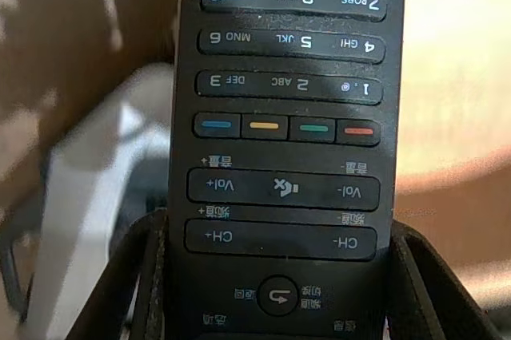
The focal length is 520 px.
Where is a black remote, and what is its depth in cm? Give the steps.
Pixel: (290, 17)
Opposite edges: (170, 226), (388, 240)
Apparent size = √((388 - 170)² + (240 - 226)²) = 218 px
True size ≈ 4.7 cm
Depth = focal length · true size / apparent size = 520 · 4.7 / 218 = 11.2 cm
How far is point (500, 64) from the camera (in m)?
0.337
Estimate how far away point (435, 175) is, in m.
0.369
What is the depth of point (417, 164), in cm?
36.4
